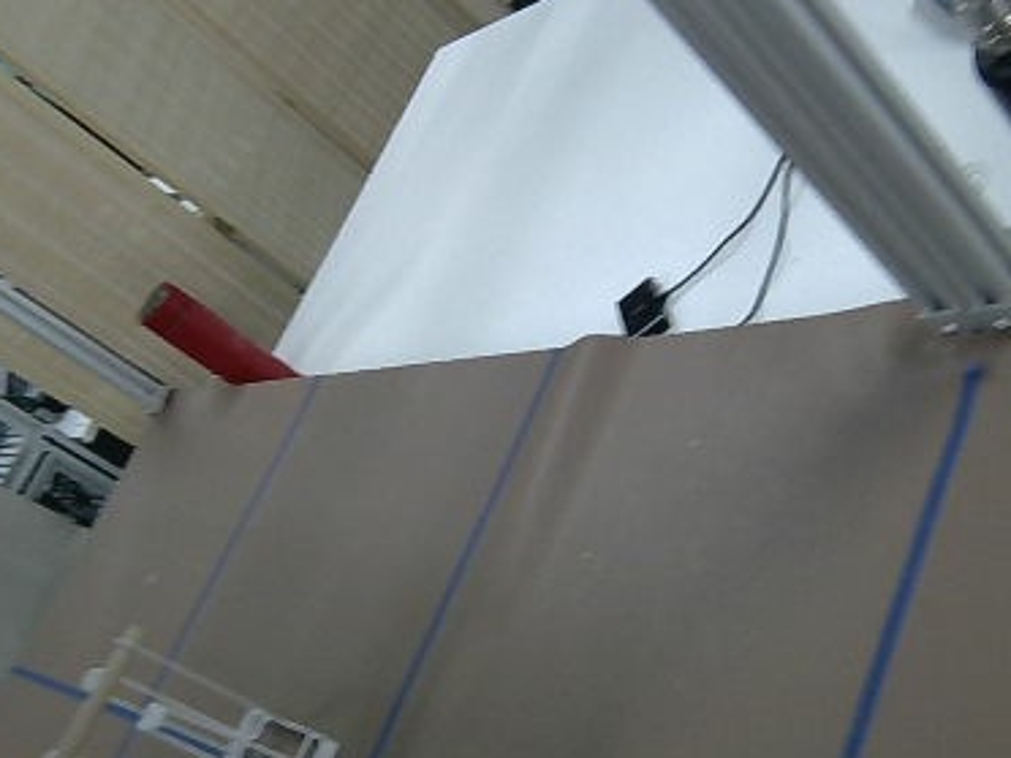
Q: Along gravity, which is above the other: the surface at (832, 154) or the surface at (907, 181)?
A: surface at (832, 154)
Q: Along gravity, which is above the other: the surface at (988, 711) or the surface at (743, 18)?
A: surface at (743, 18)
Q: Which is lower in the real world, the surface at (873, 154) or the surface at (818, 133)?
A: surface at (873, 154)
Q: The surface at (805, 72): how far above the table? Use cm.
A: 21.7
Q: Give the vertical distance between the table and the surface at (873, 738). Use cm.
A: 0.0
